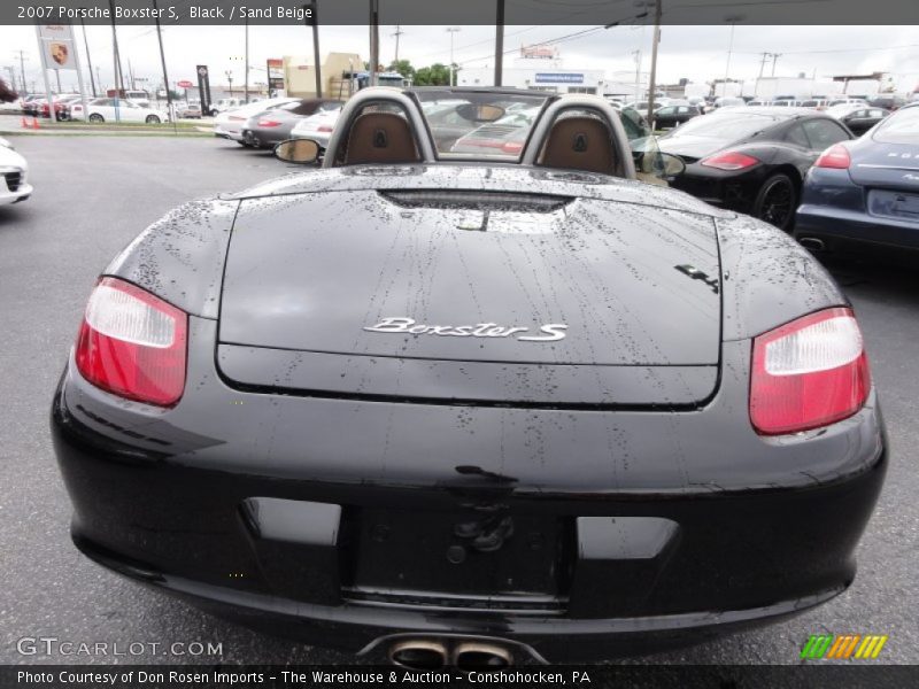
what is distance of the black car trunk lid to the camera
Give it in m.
From the viewpoint of this photo, the black car trunk lid is 2.1 meters away.
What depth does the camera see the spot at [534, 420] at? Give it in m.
The spot at [534, 420] has a depth from the camera of 1.9 meters.
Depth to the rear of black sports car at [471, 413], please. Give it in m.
From the viewpoint of this photo, the rear of black sports car at [471, 413] is 1.9 meters away.
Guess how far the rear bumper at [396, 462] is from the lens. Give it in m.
From the viewpoint of this photo, the rear bumper at [396, 462] is 1.8 meters away.
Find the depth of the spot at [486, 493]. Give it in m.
The range from the camera to the spot at [486, 493] is 1.8 meters.
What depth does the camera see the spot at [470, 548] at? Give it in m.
The camera depth at the spot at [470, 548] is 1.9 meters.
